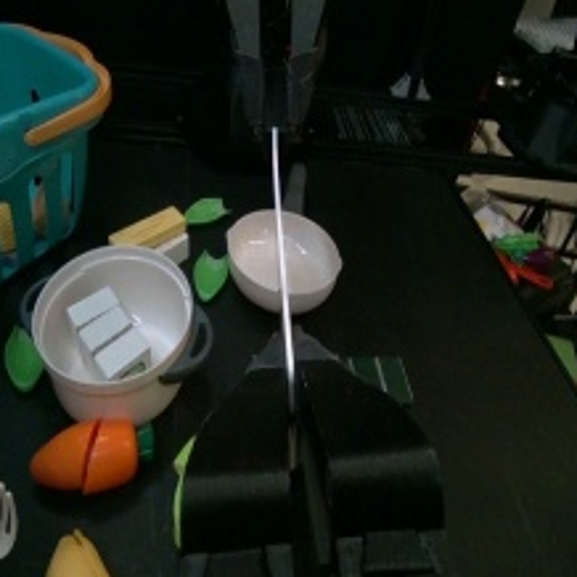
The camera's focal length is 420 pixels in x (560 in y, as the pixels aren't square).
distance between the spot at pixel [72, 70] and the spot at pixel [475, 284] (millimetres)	508
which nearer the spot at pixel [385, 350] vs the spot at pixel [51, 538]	spot at pixel [51, 538]
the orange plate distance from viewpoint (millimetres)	Not in the image
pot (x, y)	[112, 329]
